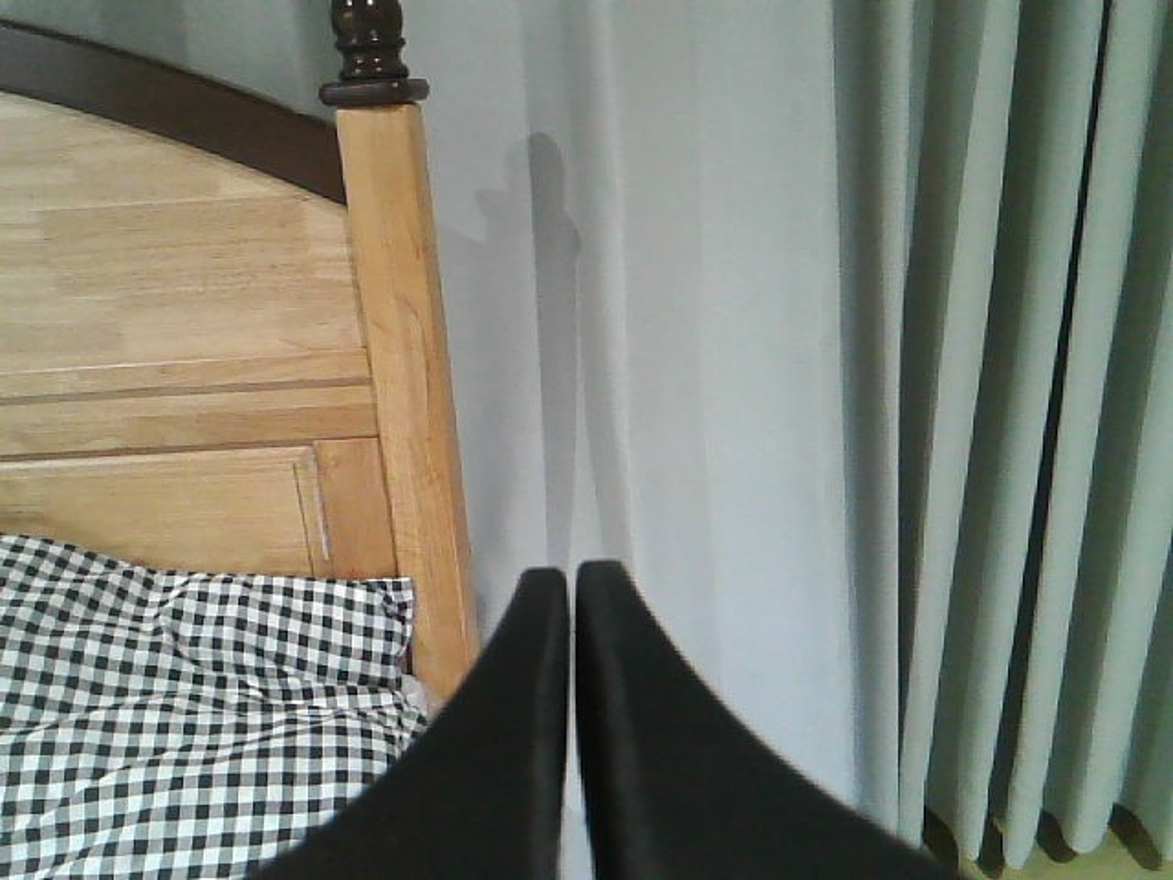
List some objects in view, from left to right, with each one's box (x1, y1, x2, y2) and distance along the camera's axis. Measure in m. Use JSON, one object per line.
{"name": "wooden bed headboard", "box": [0, 0, 477, 697], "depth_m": 0.836}
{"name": "black white checkered bedsheet", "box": [0, 535, 425, 878], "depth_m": 0.752}
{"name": "light green curtain", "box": [898, 0, 1173, 865], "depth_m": 1.033}

